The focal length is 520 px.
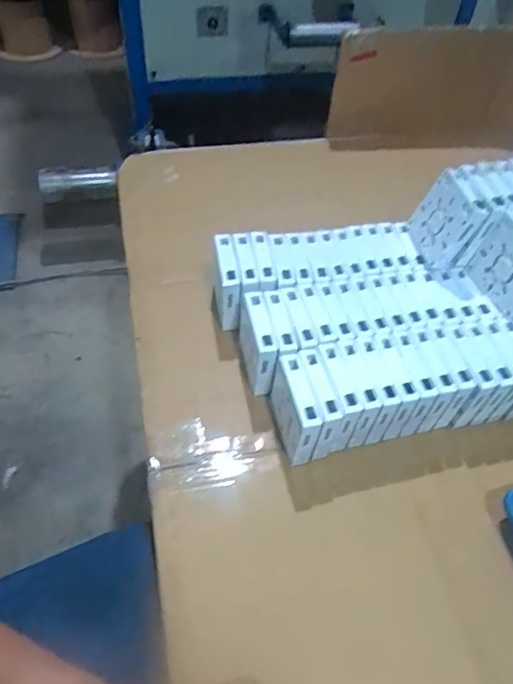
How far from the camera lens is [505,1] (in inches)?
60.70

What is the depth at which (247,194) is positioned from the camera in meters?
0.88

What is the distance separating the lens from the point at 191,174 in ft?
2.82

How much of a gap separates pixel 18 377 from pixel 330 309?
3.833ft

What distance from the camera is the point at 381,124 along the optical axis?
970 mm

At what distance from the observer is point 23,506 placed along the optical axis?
1268 mm

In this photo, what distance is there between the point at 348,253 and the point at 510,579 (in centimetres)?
39.2

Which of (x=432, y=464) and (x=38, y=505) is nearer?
(x=432, y=464)

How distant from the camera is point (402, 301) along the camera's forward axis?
596 mm

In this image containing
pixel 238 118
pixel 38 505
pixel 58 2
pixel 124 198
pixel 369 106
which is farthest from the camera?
pixel 58 2

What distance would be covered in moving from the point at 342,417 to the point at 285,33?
130.6 cm

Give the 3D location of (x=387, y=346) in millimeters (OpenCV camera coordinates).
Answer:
(141, 5, 560)

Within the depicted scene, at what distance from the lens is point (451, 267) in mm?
632

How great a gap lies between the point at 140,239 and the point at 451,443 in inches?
20.91

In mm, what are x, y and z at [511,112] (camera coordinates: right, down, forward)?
(468, -422, 956)

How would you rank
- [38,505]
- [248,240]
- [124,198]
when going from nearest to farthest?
[248,240]
[124,198]
[38,505]

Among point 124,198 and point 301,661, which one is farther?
point 124,198

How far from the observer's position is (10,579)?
486mm

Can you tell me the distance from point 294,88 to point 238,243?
1179 millimetres

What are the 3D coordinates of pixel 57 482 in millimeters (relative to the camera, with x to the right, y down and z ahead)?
(-500, 355, 1308)

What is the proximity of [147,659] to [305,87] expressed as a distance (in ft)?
5.12

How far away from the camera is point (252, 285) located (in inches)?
23.78

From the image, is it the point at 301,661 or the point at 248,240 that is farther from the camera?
the point at 248,240
